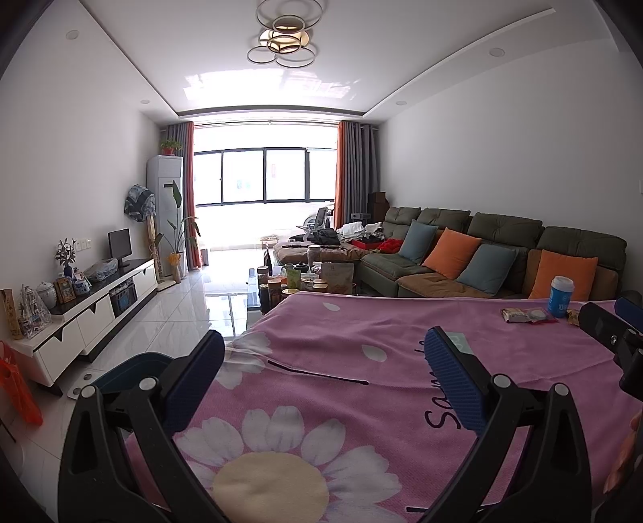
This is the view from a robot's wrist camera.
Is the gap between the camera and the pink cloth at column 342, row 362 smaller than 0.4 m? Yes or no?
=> Yes.
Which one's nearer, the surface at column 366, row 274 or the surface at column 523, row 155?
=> The surface at column 523, row 155.
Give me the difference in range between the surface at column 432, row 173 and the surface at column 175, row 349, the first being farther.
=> About 1.13 m.
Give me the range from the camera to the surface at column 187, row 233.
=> About 3.16 m.
